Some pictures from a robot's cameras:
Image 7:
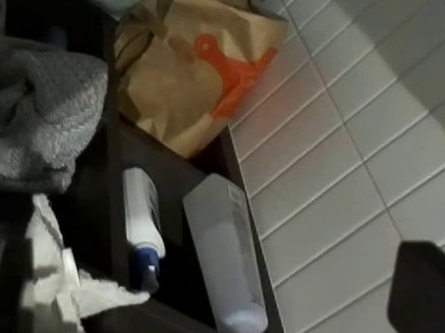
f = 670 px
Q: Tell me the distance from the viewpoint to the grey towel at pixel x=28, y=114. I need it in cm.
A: The grey towel at pixel x=28, y=114 sits about 61.9 cm away.
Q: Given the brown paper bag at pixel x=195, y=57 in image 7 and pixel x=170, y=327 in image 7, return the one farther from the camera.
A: the brown paper bag at pixel x=195, y=57 in image 7
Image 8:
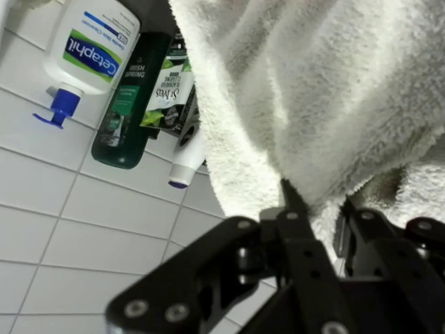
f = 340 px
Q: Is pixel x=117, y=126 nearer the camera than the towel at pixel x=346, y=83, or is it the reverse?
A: The nearer one is the towel at pixel x=346, y=83.
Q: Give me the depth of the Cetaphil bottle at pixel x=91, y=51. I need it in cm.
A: It's roughly 48.9 cm from the lens.
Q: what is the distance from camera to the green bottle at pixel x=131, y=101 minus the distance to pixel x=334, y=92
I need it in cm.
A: 38.6 cm more distance.
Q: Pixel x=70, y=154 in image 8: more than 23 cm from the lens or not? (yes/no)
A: yes
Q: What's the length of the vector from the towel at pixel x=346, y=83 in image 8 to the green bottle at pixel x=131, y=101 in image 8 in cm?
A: About 43.8 cm apart.
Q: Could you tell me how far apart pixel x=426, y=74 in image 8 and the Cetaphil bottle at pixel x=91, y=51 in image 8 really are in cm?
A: That's roughly 46.6 cm.
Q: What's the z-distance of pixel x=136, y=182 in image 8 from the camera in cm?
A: About 63.0 cm from the camera.
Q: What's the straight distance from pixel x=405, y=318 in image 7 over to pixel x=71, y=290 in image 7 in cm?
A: Around 35.9 cm.
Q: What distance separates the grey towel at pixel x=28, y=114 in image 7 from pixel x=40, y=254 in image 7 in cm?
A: approx 20.0 cm
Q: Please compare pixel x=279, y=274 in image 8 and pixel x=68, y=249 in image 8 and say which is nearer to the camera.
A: Pixel x=279, y=274 in image 8 is in front.
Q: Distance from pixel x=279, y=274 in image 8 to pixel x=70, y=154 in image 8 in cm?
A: roughly 49.5 cm
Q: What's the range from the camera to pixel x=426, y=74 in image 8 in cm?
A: About 12.1 cm.
